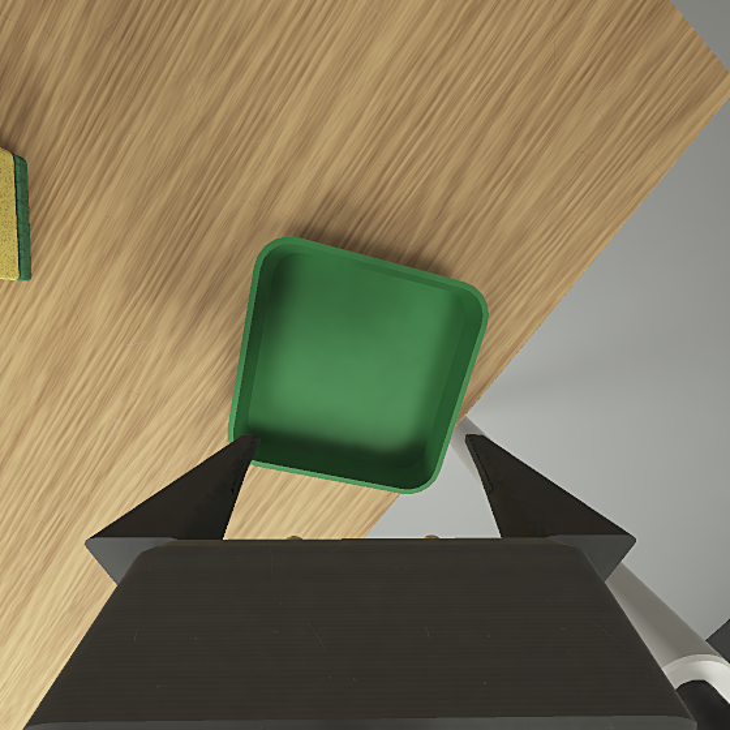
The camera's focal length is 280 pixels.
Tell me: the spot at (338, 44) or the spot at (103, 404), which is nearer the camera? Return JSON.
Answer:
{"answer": "spot at (338, 44)"}
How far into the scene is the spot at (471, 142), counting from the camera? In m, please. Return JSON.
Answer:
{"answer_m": 0.175}
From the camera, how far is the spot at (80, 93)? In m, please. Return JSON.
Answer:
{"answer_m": 0.160}
